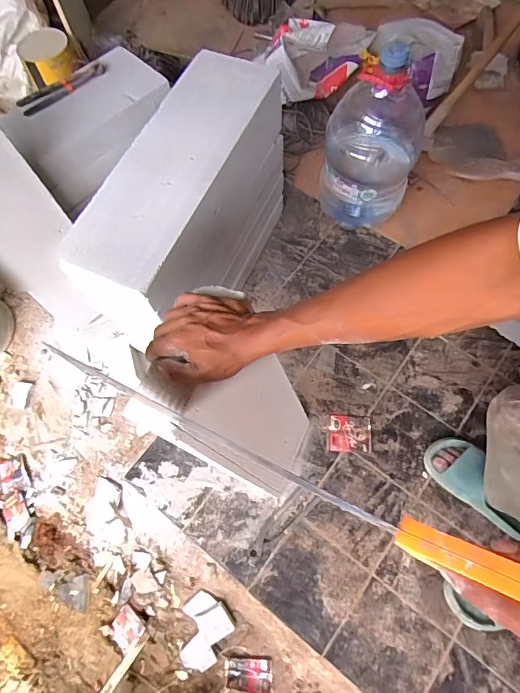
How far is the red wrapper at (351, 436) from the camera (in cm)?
104.2
